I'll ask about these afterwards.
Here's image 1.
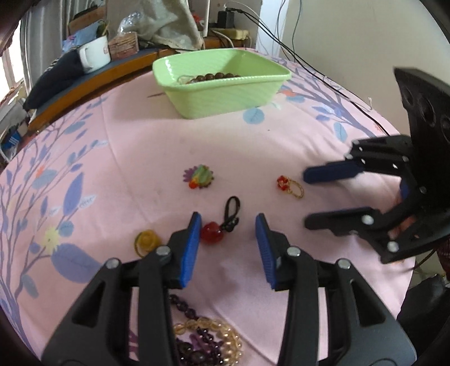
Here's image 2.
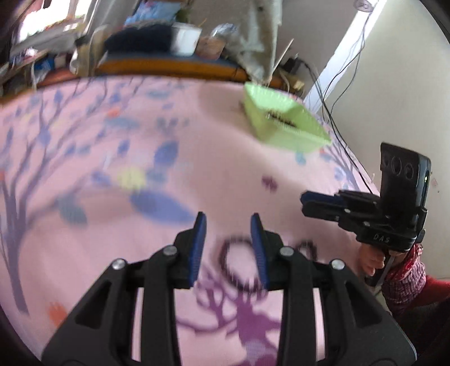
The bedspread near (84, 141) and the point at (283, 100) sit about 41.3 centimeters from each other.
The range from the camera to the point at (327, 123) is 63.4 centimeters.
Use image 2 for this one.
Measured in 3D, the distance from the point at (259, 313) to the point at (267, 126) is 24.9 centimeters.
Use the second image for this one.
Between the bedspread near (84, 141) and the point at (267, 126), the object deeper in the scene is the point at (267, 126).
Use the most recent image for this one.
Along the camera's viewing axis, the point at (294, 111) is 39.4 centimeters out.
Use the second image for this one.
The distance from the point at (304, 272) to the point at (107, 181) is 18.7 centimeters.
